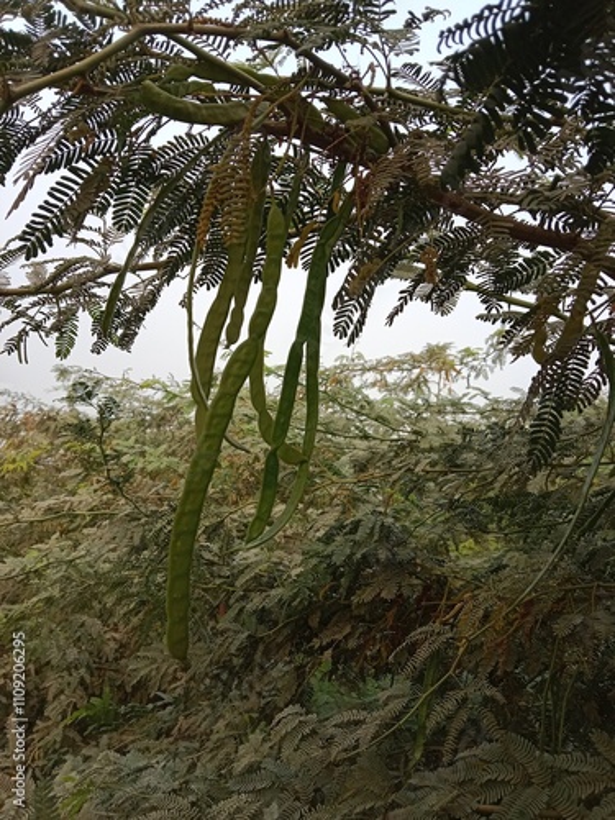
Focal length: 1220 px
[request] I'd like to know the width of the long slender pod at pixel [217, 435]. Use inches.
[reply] 0.4 inches
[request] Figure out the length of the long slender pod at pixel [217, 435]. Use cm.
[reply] 22.0 centimetres
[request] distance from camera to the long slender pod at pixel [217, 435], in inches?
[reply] 23.0 inches
